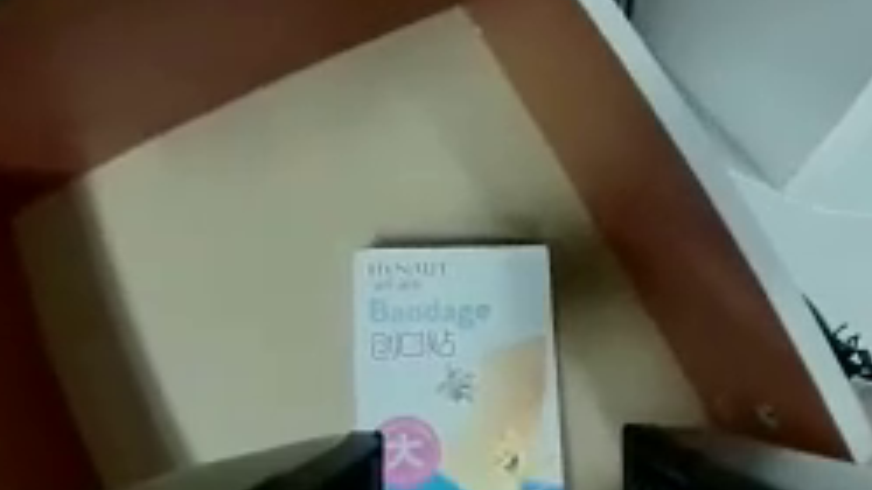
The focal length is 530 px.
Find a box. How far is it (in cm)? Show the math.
Position in the image: (457, 393)
Opposite edges: (354, 412), (557, 395)
Span in pixels = √((557 - 354)² + (412 - 395)²) = 204 px
Actual span ≈ 8.7 cm
Distance from the camera = focal length × actual span / span in pixels = 530 × 8.7 / 204 = 22.6 cm
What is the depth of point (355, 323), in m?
0.21
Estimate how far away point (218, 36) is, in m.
0.21
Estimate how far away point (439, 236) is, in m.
0.25
